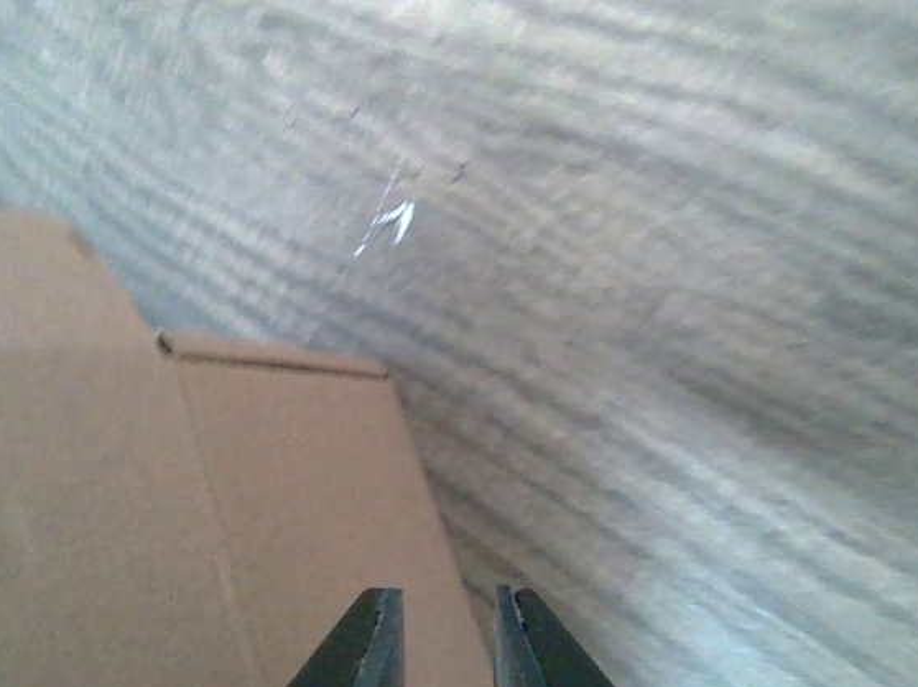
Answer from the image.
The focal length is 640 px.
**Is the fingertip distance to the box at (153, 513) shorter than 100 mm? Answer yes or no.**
Yes

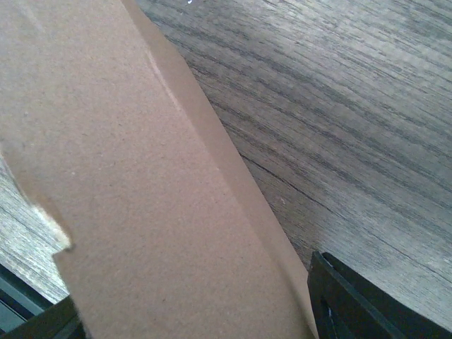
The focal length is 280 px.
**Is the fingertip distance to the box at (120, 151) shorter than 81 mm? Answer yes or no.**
Yes

